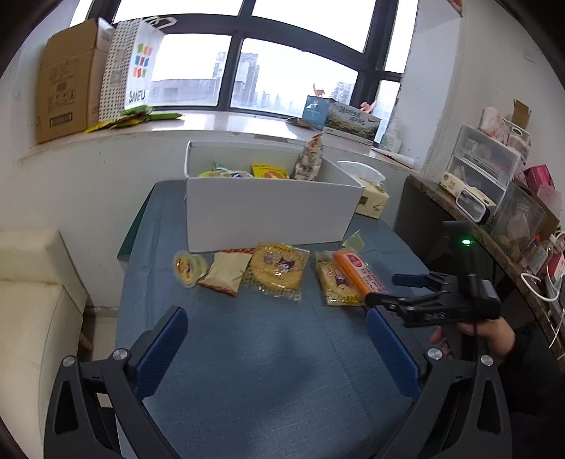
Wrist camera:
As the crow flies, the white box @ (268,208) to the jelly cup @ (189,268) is 14 centimetres.
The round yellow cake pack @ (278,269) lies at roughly 30 centimetres from the camera.
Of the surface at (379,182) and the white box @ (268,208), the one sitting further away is the surface at (379,182).
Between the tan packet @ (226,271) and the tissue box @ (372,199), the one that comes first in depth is the tan packet.
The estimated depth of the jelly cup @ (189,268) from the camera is 25 centimetres.
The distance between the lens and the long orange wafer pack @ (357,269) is 31 centimetres.
